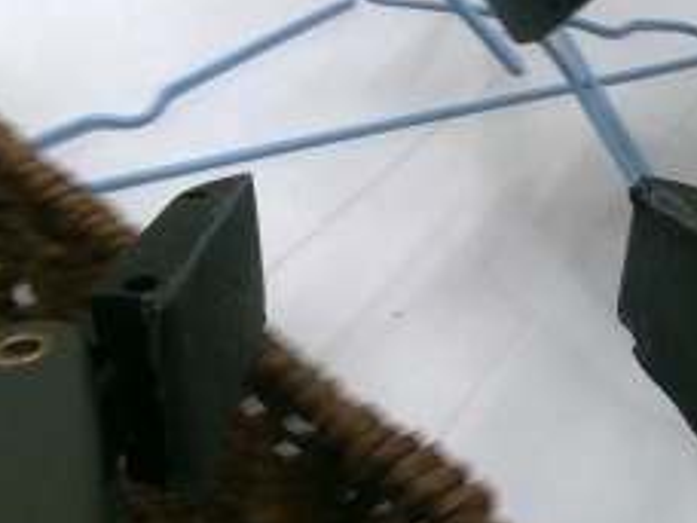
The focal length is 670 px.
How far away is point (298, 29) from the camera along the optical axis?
1.186 ft

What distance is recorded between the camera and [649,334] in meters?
0.101

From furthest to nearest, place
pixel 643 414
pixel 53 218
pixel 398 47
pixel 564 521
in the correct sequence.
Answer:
pixel 398 47 > pixel 643 414 > pixel 564 521 > pixel 53 218

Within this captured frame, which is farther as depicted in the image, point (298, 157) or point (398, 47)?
point (398, 47)

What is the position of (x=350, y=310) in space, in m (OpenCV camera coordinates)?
(0.001, 0.019, 0.257)

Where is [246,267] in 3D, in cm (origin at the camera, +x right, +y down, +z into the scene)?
(-1.6, 0.1, 10.5)

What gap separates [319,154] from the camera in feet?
1.007

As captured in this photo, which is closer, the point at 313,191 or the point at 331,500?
the point at 331,500

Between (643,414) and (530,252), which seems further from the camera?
(530,252)

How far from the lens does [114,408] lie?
0.079 meters

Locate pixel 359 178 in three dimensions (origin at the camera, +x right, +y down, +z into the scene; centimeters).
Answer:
(0.5, -3.7, 29.9)

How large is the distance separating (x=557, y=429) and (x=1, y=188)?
0.617ft

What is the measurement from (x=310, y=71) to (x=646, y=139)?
17.6 centimetres

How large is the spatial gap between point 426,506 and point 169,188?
0.218 meters

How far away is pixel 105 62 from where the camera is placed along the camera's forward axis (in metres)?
0.331

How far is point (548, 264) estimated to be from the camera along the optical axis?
279 mm

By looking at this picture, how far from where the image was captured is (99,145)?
0.298 meters

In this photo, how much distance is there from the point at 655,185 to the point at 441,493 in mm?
59

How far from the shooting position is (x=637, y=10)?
1.331 ft

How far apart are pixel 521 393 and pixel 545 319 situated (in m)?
0.036

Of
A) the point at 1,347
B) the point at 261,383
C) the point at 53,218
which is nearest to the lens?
the point at 1,347

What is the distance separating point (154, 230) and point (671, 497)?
20.7 cm

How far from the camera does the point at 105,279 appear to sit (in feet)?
0.269
